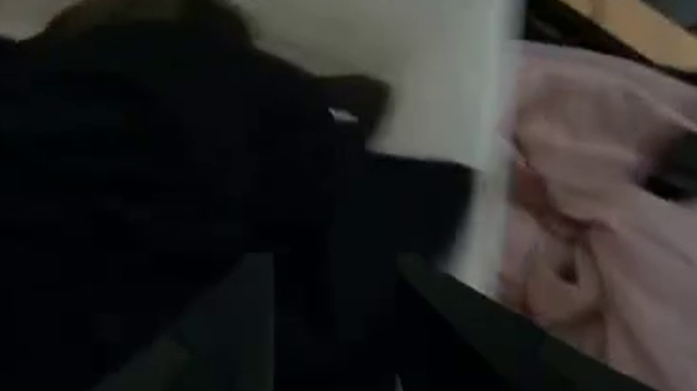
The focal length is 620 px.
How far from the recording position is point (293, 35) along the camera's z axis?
0.356 meters

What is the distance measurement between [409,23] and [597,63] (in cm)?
23.3

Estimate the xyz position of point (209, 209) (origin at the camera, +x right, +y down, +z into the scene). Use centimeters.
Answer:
(-5.6, 0.6, 24.4)

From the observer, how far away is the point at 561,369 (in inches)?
2.70

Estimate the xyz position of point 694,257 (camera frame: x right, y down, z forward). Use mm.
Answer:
(230, 41, 442)

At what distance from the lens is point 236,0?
346 millimetres

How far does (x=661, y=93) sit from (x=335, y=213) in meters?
0.363

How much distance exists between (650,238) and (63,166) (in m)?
0.381

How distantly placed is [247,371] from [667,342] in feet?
1.349

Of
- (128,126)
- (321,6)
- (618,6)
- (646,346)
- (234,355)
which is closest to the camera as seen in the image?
(234,355)

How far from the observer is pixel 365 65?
0.358 meters

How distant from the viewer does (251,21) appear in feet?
1.166

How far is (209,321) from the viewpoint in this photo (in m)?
0.076

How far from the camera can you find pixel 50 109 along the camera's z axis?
23.9 cm

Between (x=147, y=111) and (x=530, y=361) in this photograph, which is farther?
(x=147, y=111)

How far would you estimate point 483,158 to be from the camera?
0.849 feet

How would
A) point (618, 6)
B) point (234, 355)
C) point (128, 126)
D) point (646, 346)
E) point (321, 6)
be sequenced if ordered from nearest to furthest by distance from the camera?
point (234, 355) < point (128, 126) < point (321, 6) < point (646, 346) < point (618, 6)

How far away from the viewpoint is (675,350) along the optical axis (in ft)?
1.359

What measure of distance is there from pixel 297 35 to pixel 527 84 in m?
0.219

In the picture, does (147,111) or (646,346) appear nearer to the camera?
(147,111)

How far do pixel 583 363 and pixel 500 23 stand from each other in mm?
240

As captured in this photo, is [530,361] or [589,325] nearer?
[530,361]

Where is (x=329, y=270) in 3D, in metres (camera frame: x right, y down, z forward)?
(-0.008, 0.028, 0.233)
